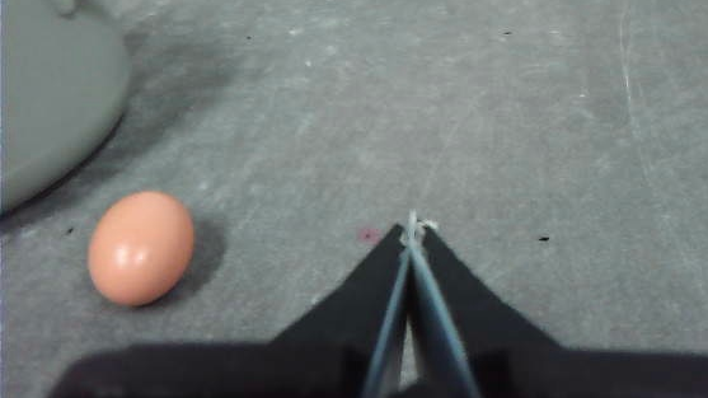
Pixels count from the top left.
> To move the pot seen at (51, 64) farther from the frame's centre, would a left or right pan of the camera help?
A. right
B. left
A.
> Reading the photo left to right like a line of English text, do you come to the egg seen at (140, 247) after or before the photo's centre?
A. after
B. before
B.
> What sign is the pot seen at (51, 64)'s horizontal offset from centre if rightward counts as positive, negative or positive?
A. negative
B. positive
A.
> Sweeping your eyes across from the left edge, would the egg seen at (140, 247) be seen after or before the midpoint?
A. after
B. before
B.
